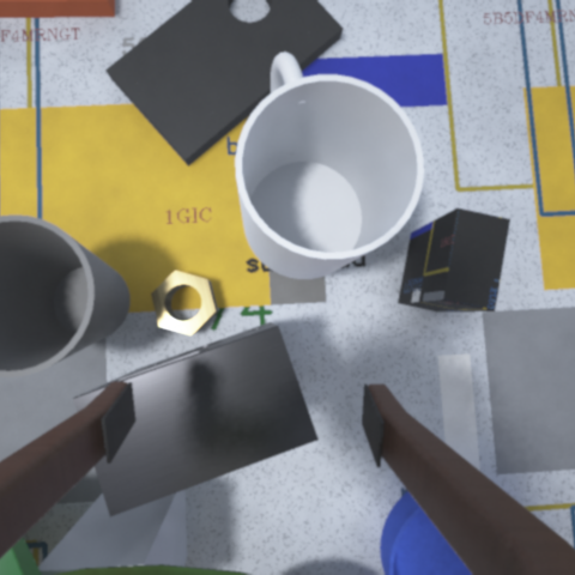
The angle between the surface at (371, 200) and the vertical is 0°.
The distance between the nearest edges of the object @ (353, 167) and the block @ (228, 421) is 1.4 inches.
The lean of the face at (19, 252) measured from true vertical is 8°.
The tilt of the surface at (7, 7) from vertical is 1°.
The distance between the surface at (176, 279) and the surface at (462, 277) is 6.9 inches.
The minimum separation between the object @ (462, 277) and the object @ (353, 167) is 1.3 inches.
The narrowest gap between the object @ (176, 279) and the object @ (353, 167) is 1.5 inches.
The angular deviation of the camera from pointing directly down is 6°.
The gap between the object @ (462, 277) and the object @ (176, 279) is 5.1 inches.
